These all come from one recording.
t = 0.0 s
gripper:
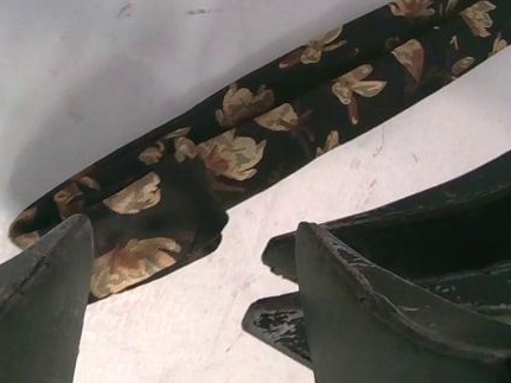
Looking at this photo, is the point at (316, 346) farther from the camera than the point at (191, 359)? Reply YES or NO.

NO

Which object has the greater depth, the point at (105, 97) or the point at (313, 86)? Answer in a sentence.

That would be the point at (313, 86).

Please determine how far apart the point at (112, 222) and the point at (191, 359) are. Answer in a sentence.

I get 12 cm.

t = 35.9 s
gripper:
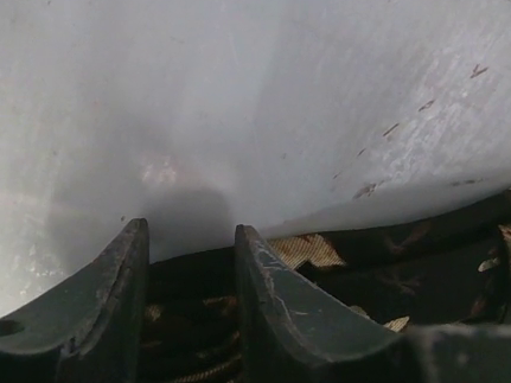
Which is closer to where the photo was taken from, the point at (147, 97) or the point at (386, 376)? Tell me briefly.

The point at (386, 376), I think.

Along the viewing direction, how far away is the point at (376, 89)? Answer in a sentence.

Its depth is about 14 cm.

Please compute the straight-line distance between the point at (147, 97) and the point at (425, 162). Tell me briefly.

Around 9 cm.

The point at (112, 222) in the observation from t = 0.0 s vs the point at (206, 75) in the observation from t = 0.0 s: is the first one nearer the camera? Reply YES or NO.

YES

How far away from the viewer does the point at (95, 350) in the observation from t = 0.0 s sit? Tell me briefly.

Approximately 22 cm.

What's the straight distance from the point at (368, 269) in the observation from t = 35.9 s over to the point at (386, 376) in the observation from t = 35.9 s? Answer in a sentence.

They're about 13 cm apart.

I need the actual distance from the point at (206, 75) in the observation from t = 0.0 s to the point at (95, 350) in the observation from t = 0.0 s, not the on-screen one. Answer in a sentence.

I get 13 cm.

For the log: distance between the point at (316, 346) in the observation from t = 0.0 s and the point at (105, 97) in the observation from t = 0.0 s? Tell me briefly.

Approximately 12 cm.

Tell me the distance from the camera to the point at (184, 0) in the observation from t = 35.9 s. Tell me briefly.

Looks like 11 cm.

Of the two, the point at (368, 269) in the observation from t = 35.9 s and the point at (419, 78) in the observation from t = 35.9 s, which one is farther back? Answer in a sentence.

I'd go with the point at (368, 269) in the observation from t = 35.9 s.

